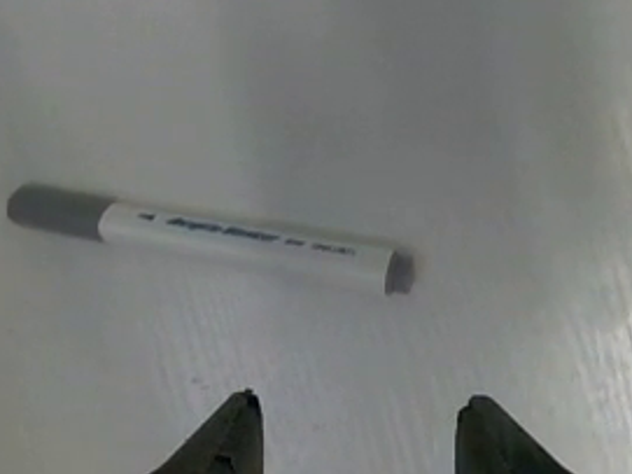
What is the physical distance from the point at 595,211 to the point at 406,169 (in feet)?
0.17

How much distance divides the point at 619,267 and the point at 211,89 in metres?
0.12

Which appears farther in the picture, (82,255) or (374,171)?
(82,255)

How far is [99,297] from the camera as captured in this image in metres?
0.28

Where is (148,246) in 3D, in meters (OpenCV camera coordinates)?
(-0.049, 0.003, 0.272)

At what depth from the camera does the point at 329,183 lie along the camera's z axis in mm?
262

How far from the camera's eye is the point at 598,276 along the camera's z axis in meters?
0.25

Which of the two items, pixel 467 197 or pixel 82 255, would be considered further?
pixel 82 255

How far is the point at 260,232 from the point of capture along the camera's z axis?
0.27 meters

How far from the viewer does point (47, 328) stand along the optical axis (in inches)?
11.44

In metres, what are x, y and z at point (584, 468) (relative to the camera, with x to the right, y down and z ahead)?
(0.077, 0.066, 0.257)

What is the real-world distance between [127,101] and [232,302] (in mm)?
66

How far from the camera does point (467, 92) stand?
250mm

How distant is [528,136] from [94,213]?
12.7 centimetres

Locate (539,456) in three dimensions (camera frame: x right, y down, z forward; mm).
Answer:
(28, 27, 112)

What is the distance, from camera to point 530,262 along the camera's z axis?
252 millimetres

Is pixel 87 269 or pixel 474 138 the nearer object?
pixel 474 138

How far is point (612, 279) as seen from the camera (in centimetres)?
24.8

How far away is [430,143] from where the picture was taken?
0.25 metres

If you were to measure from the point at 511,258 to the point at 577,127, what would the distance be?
4.0 cm

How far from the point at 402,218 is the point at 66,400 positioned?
122 millimetres
